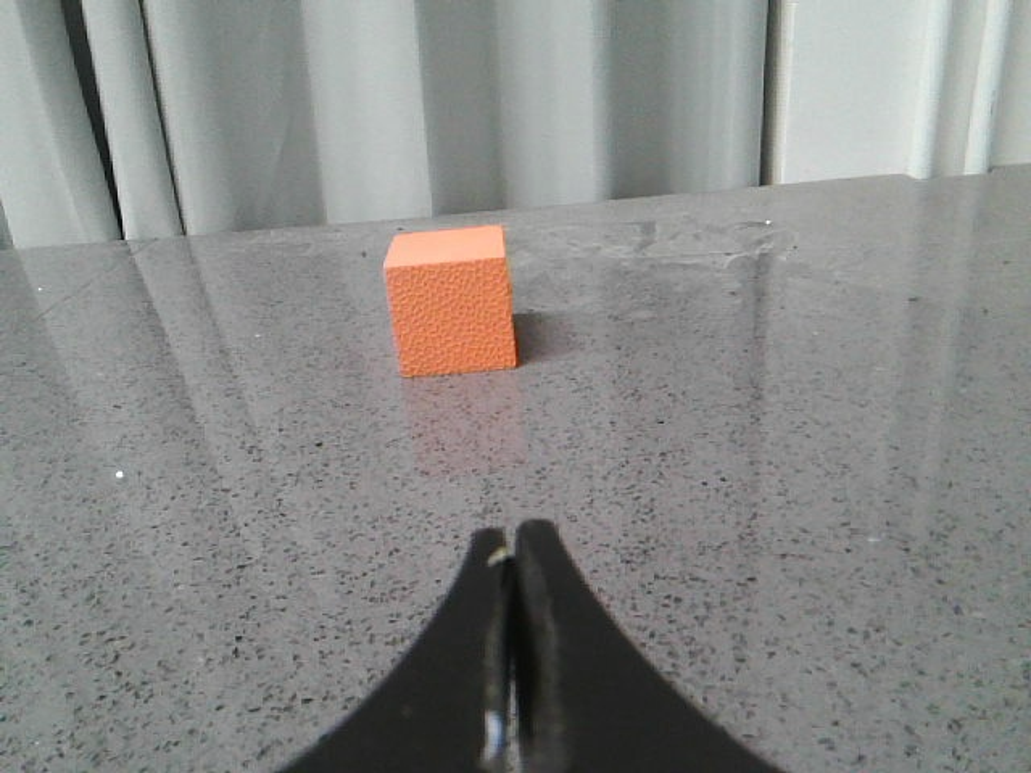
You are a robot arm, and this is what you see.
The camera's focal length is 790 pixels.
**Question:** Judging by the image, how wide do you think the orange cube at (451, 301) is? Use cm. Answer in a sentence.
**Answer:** The orange cube at (451, 301) measures 6.0 centimeters across.

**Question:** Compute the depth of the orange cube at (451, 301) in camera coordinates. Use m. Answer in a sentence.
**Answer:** The depth of the orange cube at (451, 301) is 0.387 meters.

